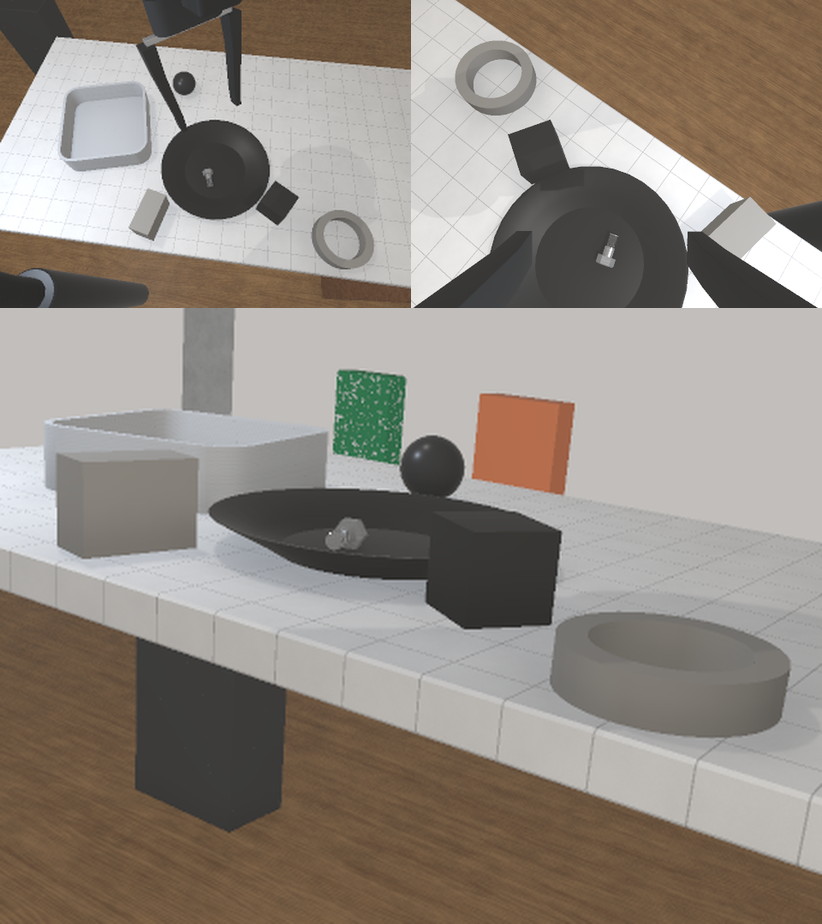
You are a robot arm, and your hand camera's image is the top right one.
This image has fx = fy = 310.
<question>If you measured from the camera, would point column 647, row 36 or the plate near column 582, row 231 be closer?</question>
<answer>the plate near column 582, row 231</answer>
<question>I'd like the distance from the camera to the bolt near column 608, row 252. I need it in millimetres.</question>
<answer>364 millimetres</answer>
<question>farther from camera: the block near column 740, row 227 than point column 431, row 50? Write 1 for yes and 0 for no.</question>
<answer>0</answer>
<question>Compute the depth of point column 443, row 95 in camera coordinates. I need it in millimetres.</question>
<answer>439 millimetres</answer>
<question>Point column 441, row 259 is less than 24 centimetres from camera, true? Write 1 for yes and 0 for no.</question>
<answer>0</answer>
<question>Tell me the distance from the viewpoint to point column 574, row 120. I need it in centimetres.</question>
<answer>43.2 centimetres</answer>
